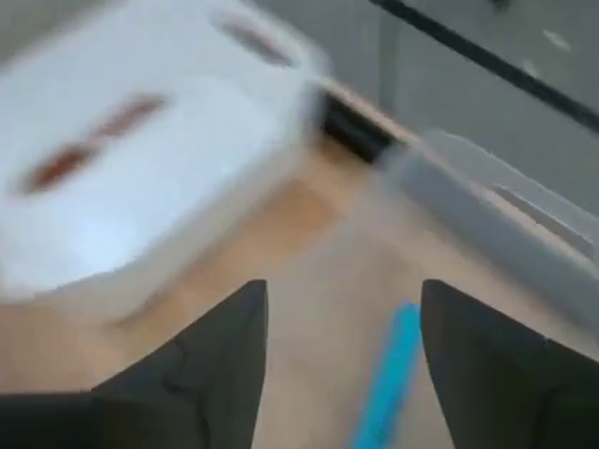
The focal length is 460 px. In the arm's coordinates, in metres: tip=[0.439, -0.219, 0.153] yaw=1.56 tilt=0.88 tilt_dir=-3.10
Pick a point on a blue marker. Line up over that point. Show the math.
Blue marker: at (387, 375)
Where the gripper would land: (340, 402)
Error right in the picture ≈ 0.025 m
Error up in the picture ≈ 0.011 m
Picture right, in the arm's axes = (cos(yaw), sin(yaw)) = (cos(1.56), sin(1.56)) = (0.011, 1.000)
Picture up, in the arm's axes = (-sin(yaw), cos(yaw)) = (-1.000, 0.011)
Move = error right × picture right + error up × picture up = 0.025 × (0.011, 1.000) + 0.011 × (-1.000, 0.011) = (-0.011, 0.025) m
New position = tip + move = (0.439, -0.219) + (-0.011, 0.025) = (0.428, -0.194) m
Distance to move = √((-0.011)² + 0.025²) = 0.027 m
Lined up before moving (within 0.02 m)? 0.027 ≥ 0.02, so no
